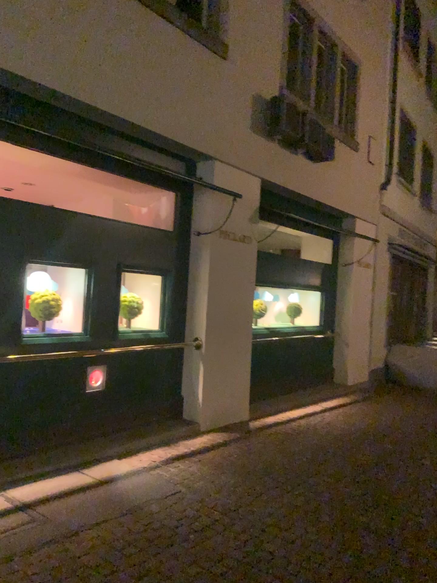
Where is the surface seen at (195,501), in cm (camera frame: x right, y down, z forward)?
(-17, 164, 370)

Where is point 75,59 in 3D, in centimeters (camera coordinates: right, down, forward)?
(-117, -185, 398)

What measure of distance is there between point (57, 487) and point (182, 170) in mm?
2951

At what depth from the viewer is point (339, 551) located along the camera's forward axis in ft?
10.3

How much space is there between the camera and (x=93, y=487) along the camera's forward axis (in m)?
3.73

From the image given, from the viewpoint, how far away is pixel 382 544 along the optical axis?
3305 millimetres

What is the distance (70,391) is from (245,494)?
183cm

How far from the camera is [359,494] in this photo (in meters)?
4.13

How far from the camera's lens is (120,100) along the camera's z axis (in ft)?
14.4

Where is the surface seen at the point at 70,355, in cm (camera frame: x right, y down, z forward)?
(-134, 64, 443)

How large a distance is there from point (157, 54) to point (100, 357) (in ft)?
9.85

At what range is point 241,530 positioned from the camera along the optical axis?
331cm

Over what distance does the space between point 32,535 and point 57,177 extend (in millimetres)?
2926

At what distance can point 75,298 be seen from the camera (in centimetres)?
472

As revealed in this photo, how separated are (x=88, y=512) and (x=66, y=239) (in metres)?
2.28

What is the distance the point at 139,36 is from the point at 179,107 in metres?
0.74

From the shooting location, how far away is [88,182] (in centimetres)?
479

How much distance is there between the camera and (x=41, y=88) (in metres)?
3.75
